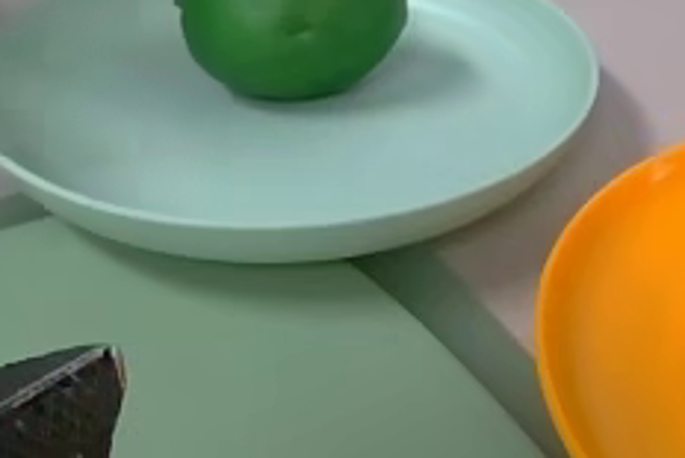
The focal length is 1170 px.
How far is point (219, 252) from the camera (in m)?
0.30
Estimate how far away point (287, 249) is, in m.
0.30
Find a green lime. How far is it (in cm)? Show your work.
Location: (293, 10)
Edge pixels: (181, 11), (405, 11)
Span in pixels = 405 - 181 = 224 px
True span ≈ 6.9 cm
Depth = focal length · true span / span in pixels = 1170 · 6.9 / 224 = 36.0 cm
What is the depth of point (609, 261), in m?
0.30
